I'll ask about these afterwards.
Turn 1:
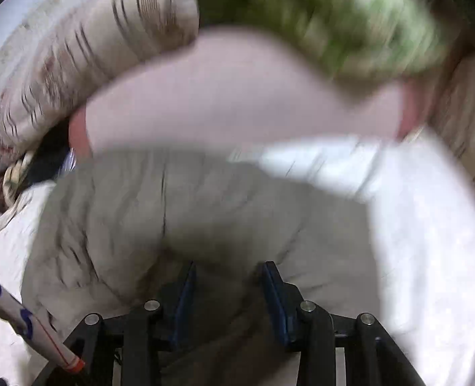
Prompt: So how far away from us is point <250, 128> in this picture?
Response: 31.6 cm

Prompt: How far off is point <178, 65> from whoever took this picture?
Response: 28.0 cm

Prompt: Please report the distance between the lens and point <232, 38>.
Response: 27.5 cm

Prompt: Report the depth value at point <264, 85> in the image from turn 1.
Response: 29.6 cm

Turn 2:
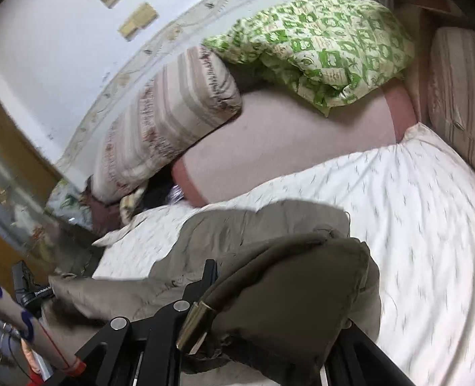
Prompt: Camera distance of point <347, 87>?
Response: 35.2 cm

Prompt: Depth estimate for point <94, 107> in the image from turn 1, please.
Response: 28.2 cm

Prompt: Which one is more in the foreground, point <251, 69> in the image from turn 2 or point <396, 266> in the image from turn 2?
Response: point <396, 266> in the image from turn 2

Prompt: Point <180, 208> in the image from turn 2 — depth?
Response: 72.7 cm

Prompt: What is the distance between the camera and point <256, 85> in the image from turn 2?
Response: 63.1 cm

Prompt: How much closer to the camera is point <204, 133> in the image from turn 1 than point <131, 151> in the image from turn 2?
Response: 31.8 cm

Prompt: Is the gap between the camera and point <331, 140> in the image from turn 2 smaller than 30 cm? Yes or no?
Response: no

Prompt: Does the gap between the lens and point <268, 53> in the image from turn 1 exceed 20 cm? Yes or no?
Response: yes

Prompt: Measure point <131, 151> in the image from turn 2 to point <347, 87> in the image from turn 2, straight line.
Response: 66.1 cm

